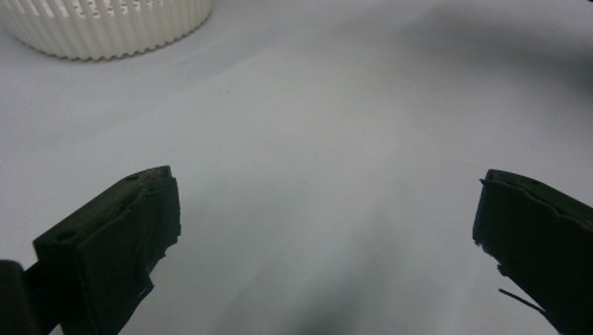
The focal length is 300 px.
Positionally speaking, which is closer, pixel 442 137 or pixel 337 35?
pixel 442 137

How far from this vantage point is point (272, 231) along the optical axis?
0.15 metres

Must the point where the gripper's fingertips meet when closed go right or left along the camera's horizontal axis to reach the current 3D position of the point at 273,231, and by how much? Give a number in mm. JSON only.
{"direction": "left", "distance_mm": 21}

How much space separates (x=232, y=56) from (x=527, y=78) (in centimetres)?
25.6

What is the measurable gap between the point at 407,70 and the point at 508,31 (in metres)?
0.16

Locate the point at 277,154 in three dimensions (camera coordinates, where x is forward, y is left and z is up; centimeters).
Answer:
(17.7, 1.1, 0.8)

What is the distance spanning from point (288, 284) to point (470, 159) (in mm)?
143

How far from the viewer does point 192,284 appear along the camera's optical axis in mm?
129

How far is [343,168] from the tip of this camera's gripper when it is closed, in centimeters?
6.7

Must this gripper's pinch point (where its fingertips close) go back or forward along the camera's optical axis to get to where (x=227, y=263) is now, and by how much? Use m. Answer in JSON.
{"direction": "forward", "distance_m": 0.023}

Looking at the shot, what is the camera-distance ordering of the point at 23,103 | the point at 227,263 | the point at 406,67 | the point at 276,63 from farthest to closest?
1. the point at 406,67
2. the point at 276,63
3. the point at 23,103
4. the point at 227,263

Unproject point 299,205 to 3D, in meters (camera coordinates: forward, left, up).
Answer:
(0.159, -0.002, -0.020)

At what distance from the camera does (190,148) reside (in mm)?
172

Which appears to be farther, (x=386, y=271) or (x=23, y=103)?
(x=23, y=103)

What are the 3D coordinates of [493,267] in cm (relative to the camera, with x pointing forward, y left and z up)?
(15.2, -9.9, -5.0)

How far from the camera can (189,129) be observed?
180mm

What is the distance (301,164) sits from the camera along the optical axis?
0.576 ft

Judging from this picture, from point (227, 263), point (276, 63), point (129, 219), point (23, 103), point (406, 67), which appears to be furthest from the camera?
point (406, 67)

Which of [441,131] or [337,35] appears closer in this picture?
[441,131]

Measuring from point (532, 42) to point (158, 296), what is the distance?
1.304 feet

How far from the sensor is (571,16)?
1.194 ft

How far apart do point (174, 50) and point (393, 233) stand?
19.7cm

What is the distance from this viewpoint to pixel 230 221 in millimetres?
148

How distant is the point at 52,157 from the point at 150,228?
12.6 cm

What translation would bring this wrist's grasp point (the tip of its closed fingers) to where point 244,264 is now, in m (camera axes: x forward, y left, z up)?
(0.023, 0.033, -0.036)

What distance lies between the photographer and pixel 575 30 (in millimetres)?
342

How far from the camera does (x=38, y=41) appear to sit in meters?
0.19
